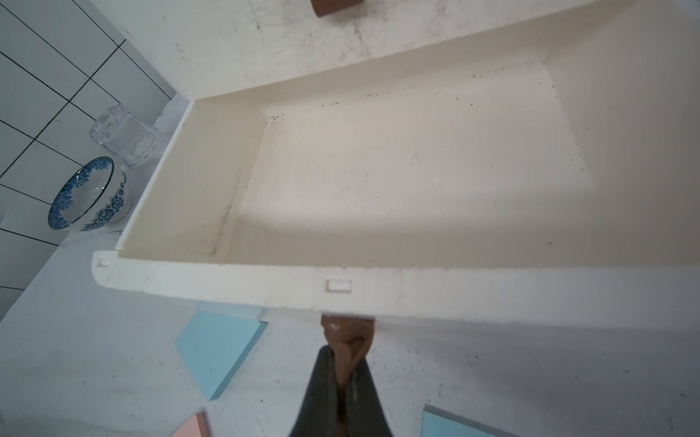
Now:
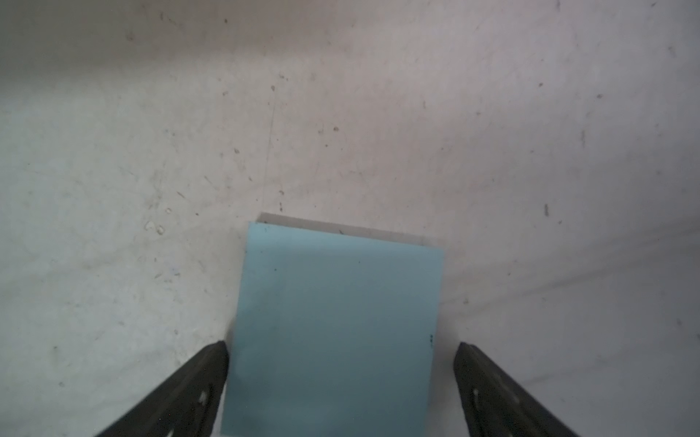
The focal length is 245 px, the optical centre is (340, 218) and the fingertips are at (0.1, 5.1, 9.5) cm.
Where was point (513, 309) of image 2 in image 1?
out of view
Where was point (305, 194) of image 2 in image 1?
[455, 392]
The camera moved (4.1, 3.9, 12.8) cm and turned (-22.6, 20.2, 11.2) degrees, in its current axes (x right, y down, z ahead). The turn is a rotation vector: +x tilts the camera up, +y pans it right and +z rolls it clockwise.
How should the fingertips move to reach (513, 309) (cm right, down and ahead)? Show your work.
Match in image 1: out of view, so can't triangulate
Depth ≈ 9.8 cm
Right of the camera ≈ 7.0 cm
Down from the camera ≈ 3.4 cm
From the fingertips = (right, down, depth) - fingertips = (7.0, 3.4, 9.8) - (0.1, 5.1, 9.5) = (6.9, -1.7, 0.3) cm
Between the fingers? no
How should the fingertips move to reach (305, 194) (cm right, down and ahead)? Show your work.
Match in image 1: (455, 392)
Lens distortion: small
Corrected for the turn = (455, 392) rotated by (22.6, -20.2, -11.2) degrees = (367, 253)
Shift in x = 367 - 305 = 62 px
Pixels from centre = 367 - 340 = 27 px
Depth = (focal length * move right - pixels from centre * move ahead) / shift = (245 * 4.1 - 27 * 12.8) / 62 = (1004.5 - 345.6) / 62 = 658.9 / 62 = 10.6 cm
Right of the camera = (x - centre x) * depth / focal length = (305 - 340) * 10.6 / 245 = -1.5 cm
Down from the camera = (y - centre y) * depth / focal length = (194 - 218) * 10.6 / 245 = -1.0 cm
From the fingertips = (right, down, depth) - fingertips = (-1.5, -1.0, 10.6) - (0.1, 5.1, 9.5) = (-1.6, -6.1, 1.1) cm
Between the fingers? no
